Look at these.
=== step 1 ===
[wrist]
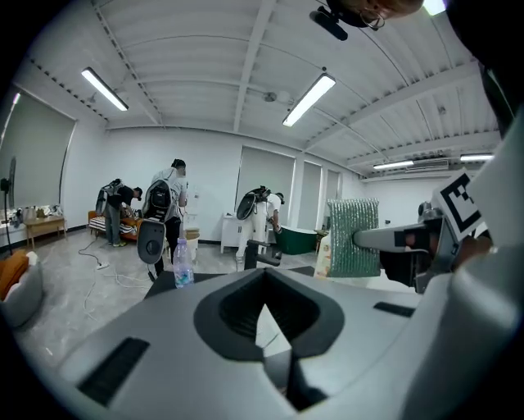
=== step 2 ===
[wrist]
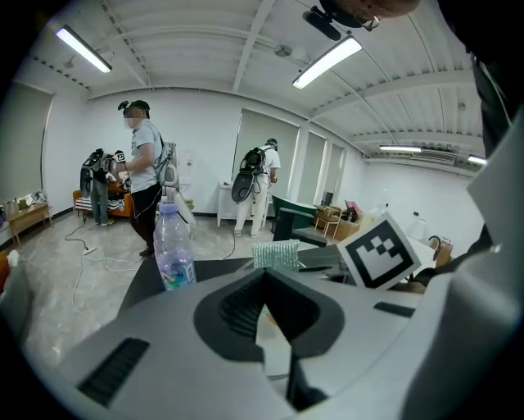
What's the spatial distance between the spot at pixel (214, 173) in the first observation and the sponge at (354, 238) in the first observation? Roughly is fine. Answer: Going straight from the spot at pixel (214, 173) in the first observation to the sponge at (354, 238) in the first observation covers 10 feet.
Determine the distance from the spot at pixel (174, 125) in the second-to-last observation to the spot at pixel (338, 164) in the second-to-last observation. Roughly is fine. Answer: The estimated distance from the spot at pixel (338, 164) in the second-to-last observation to the spot at pixel (174, 125) in the second-to-last observation is 16 feet.
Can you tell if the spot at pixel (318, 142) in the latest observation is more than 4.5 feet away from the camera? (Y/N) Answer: Y
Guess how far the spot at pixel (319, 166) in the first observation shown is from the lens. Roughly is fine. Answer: As far as I can tell, the spot at pixel (319, 166) in the first observation shown is 12 feet from the camera.
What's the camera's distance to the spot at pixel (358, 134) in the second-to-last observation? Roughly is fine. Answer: Looking through the camera, the spot at pixel (358, 134) in the second-to-last observation is about 6 feet away.
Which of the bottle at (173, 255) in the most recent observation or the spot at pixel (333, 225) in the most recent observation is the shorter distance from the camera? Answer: Comparing the bottle at (173, 255) in the most recent observation and the spot at pixel (333, 225) in the most recent observation, the smaller distance from the camera belongs to the bottle at (173, 255) in the most recent observation.
